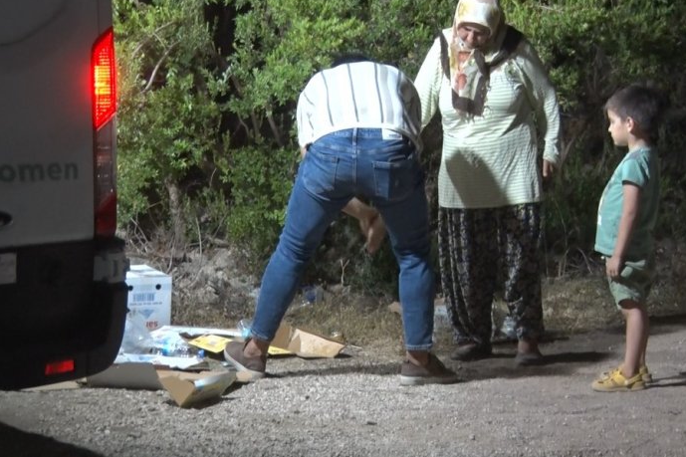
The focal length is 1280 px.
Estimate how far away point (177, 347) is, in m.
6.531
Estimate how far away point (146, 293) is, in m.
7.062
